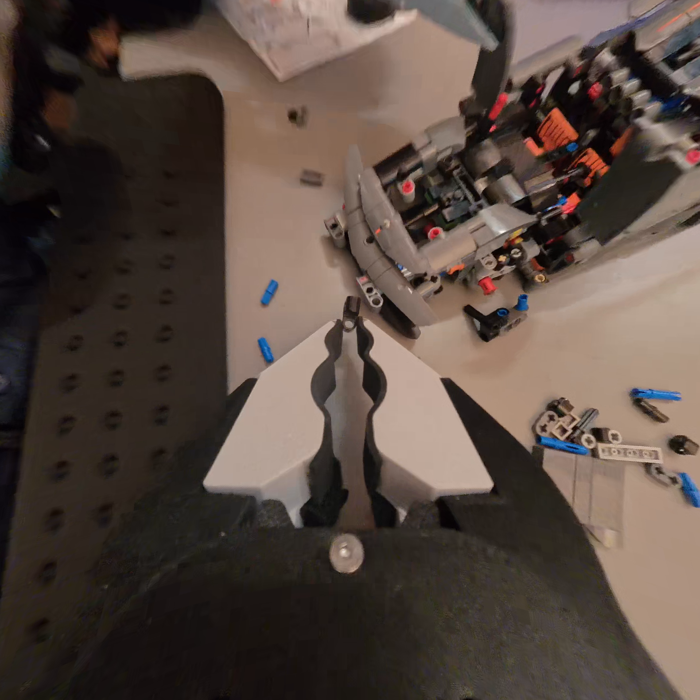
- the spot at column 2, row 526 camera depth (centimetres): 15
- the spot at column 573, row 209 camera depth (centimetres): 16
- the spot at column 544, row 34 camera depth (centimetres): 24
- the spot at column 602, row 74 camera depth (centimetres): 16
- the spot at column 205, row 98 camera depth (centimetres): 21
